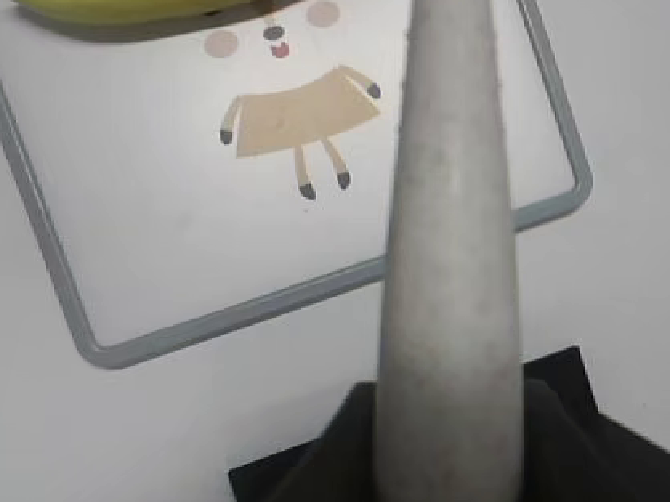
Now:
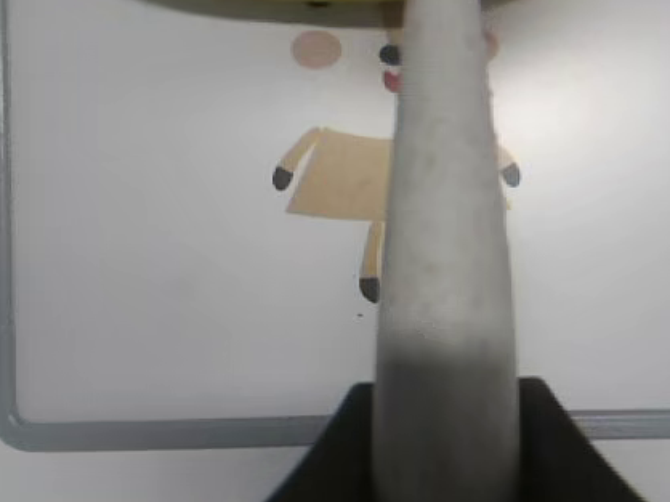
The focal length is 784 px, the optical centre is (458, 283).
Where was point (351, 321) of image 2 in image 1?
[301, 215]
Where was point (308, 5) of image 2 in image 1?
[205, 15]
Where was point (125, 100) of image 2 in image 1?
[99, 113]
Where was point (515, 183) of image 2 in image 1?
[378, 96]
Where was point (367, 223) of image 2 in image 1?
[292, 149]
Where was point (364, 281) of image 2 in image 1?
[302, 188]
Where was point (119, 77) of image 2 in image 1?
[89, 99]
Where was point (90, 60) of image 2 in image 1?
[64, 93]
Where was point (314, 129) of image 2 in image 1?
[237, 97]
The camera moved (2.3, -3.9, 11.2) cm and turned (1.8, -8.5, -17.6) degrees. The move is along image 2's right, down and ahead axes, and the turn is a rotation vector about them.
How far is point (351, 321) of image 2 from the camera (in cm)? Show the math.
Same point in image 1: (301, 215)
Lens distortion: small
With the camera's turn undone = (301, 215) rotated by (-1.8, 8.5, 17.6) degrees = (441, 214)
Disparity in y = 214 - 321 = -107 px
Pixels from centre = 214 - 283 = -69 px
Depth = (focal length × move down - pixels from centre × move ahead) / disparity = (784 × (-3.9) - (-69) × 11.2) / (-107) = (-3057.6 - (-772.8)) / (-107) = -2284.8 / (-107) = 21.4 cm
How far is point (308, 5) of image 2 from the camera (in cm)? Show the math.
Same point in image 1: (205, 15)
Lens distortion: small
With the camera's turn undone = (205, 15) rotated by (-1.8, 8.5, 17.6) degrees = (413, 5)
Disparity in x = 413 - 308 = 105 px
Pixels from centre = 413 - 458 = -45 px
Depth = (focal length × move right - pixels from centre × move ahead) / disparity = (784 × 2.3 - (-45) × 11.2) / 105 = (1803.2 - (-504)) / 105 = 2307.2 / 105 = 22.0 cm
